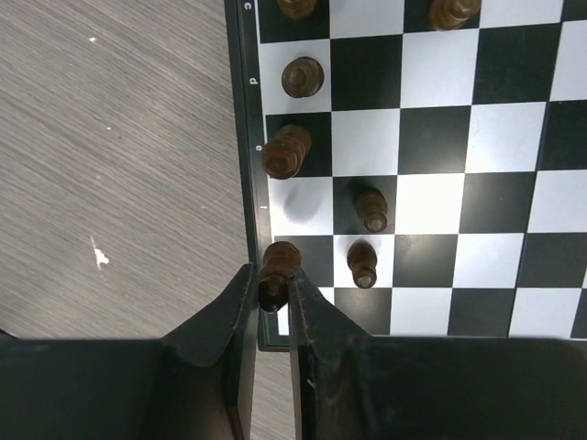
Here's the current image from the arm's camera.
Question: Compare the depth of the surface at (557, 39) and the surface at (125, 221); which is closer to the camera?
Answer: surface at (557, 39)

Question: How far into the scene is the surface at (382, 218), counting from the camera, in mm? Digits only.
Answer: 184

Question: From where this photo was taken, how far away is the surface at (494, 127), in mm? Digits only.
Answer: 184

Question: Given 110 mm, is the surface at (411, 297) nearer the camera than that?
Answer: no

Question: camera to the surface at (511, 212) distance pls
Report lengths in mm. Digits only.
Answer: 197

Question: For this image, is the surface at (90, 66) less than 100 mm away from the camera?
Answer: no

Question: Between the surface at (125, 221) and the surface at (411, 297), how far is it, in mm? Digits only.
Answer: 172

